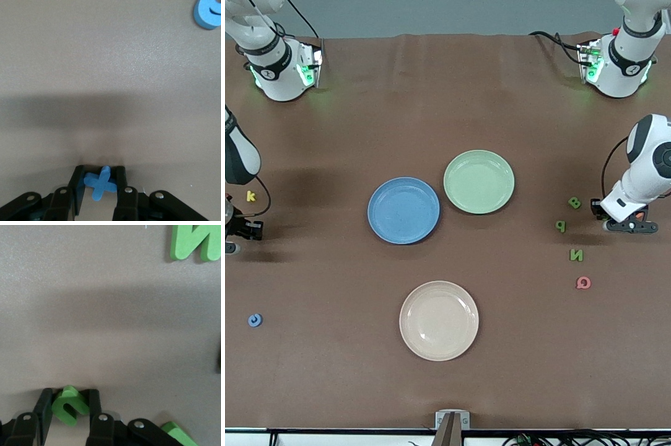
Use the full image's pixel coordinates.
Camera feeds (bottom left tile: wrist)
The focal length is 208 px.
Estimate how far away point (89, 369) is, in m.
0.15
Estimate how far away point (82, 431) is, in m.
0.16
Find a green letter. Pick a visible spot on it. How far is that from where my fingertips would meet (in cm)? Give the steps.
Where the fingertips would meet: at (69, 409), depth ≈ 16.4 cm
Green letter: at (69, 405), depth ≈ 16.0 cm
Ahead = object depth - fingertip depth = 16.0 - 16.4 = -0.4 cm
Right of the fingertips ≈ 0.0 cm
Down from the fingertips ≈ -0.5 cm
Total distance = √(ahead² + right² + down²) = √((-0.4)² + 0.0² + (-0.5)²) = 0.6 cm
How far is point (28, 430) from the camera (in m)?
0.10
